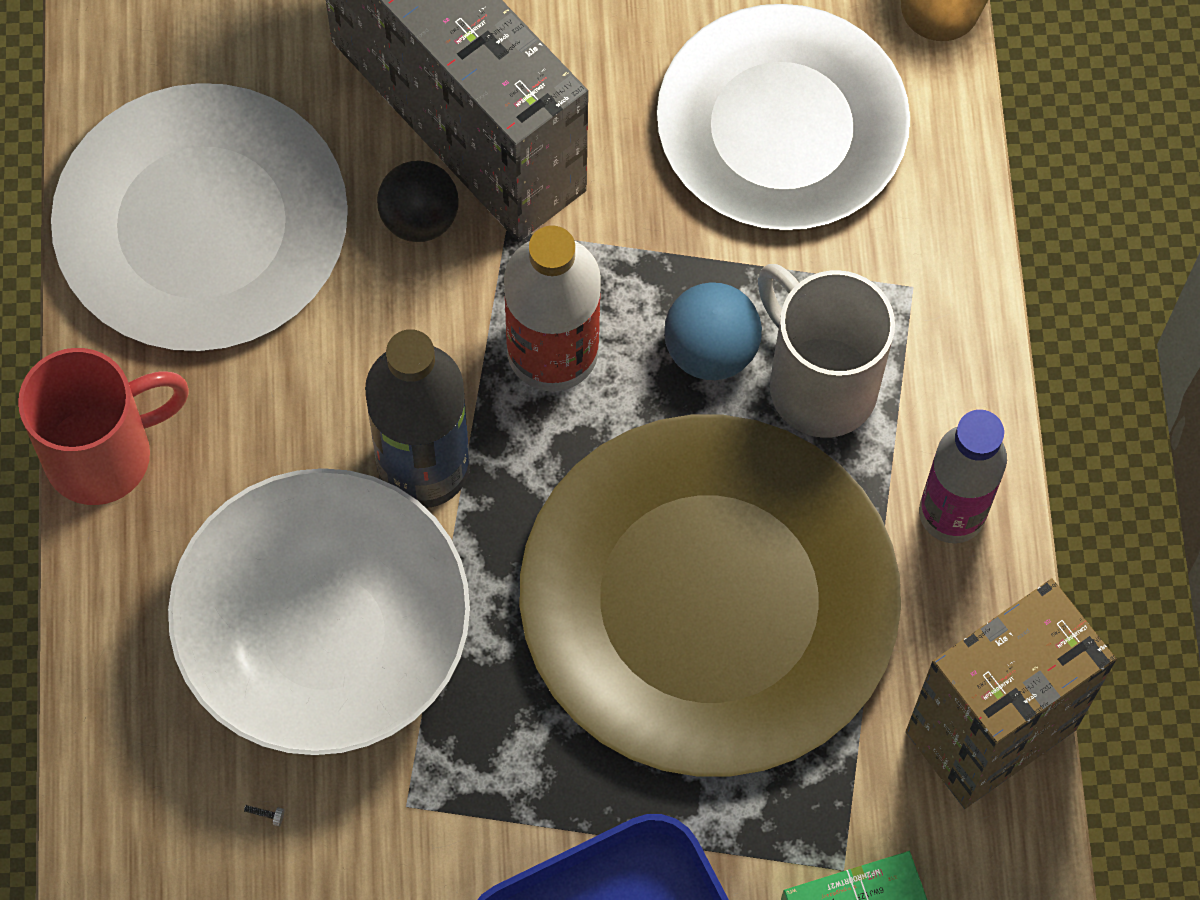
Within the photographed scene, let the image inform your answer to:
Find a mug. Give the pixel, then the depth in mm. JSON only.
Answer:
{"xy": [85, 413], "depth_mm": 2095}

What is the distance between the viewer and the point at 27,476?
295.8 centimetres

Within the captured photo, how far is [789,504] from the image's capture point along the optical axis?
207.2 cm

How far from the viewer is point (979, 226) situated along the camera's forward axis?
7.082 feet

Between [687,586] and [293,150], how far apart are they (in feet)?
1.388

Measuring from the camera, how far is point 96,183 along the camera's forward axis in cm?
215.0

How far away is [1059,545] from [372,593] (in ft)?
3.527

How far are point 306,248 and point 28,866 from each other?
921 mm

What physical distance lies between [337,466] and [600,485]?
0.181 m

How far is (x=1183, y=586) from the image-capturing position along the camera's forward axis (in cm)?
293.2

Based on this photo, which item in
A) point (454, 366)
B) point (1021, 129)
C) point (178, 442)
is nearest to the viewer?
point (454, 366)

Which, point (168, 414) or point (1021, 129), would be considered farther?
point (1021, 129)

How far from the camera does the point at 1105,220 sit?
10.076 feet

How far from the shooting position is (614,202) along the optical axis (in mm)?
2162

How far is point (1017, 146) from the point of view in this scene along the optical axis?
10.171 ft

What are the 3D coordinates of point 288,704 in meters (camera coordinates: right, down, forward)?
(-0.206, 0.168, 2.019)

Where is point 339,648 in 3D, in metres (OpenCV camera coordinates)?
(-0.173, 0.132, 2.036)
